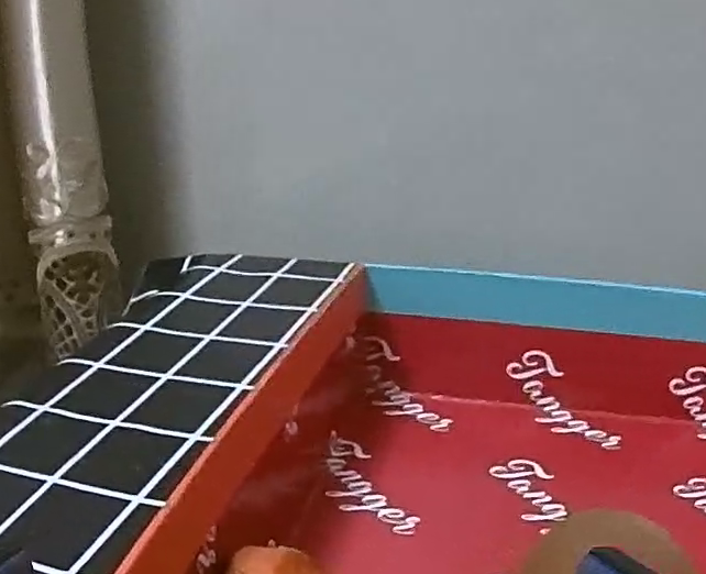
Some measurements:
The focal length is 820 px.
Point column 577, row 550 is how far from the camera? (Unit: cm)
18.6 cm

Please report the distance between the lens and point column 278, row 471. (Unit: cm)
25.1 cm

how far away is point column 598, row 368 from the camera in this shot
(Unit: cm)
32.7 cm

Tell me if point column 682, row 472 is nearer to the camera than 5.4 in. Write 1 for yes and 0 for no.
0

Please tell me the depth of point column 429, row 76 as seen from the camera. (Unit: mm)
516 mm

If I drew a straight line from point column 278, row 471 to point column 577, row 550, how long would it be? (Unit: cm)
10.2 cm

